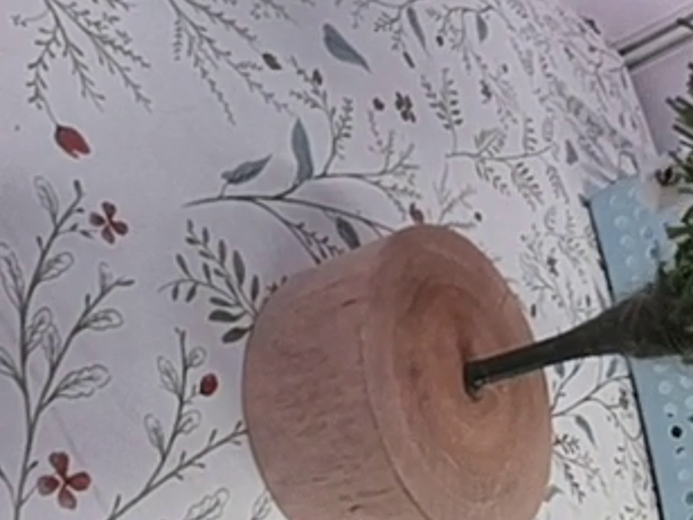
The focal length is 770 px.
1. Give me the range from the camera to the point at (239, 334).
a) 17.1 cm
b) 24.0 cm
b)
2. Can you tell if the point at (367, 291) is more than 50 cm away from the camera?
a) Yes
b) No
b)
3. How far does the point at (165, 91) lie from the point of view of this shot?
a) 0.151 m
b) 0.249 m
b)
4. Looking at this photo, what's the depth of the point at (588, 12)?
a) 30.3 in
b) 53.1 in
a)
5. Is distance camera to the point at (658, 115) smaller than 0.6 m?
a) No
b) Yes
a)
